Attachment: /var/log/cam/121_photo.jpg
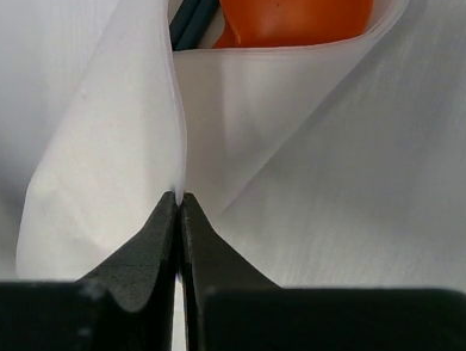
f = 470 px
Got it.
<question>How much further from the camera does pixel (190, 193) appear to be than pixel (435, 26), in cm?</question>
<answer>Approx. 4.2cm.</answer>
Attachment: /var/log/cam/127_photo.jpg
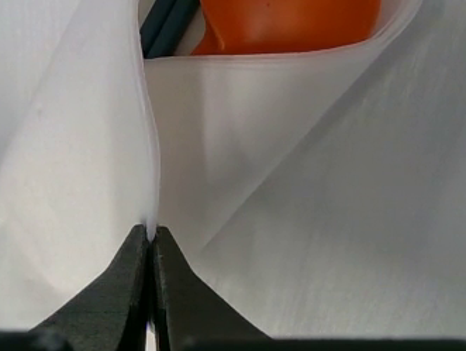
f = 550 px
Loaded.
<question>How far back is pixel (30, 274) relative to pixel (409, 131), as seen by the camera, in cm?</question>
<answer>Approx. 4.2cm.</answer>
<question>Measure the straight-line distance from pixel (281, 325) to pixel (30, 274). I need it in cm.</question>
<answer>Approx. 8.2cm.</answer>
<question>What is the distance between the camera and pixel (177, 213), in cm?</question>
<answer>Approx. 15.7cm.</answer>
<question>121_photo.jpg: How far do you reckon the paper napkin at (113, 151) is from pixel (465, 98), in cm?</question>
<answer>Approx. 10.5cm.</answer>
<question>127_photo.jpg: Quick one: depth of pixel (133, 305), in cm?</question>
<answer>Approx. 9.0cm.</answer>
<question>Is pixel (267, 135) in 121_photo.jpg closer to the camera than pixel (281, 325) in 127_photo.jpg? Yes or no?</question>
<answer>Yes.</answer>
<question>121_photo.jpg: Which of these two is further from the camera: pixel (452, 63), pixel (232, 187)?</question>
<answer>Pixel (232, 187).</answer>
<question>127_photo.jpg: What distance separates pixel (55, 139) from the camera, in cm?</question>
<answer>Approx. 15.9cm.</answer>
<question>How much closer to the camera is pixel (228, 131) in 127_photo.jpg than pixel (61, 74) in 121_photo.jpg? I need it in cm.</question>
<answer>5.6cm.</answer>
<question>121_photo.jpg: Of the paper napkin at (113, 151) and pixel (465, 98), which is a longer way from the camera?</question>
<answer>The paper napkin at (113, 151).</answer>
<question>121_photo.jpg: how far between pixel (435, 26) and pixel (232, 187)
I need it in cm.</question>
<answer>Approx. 7.7cm.</answer>
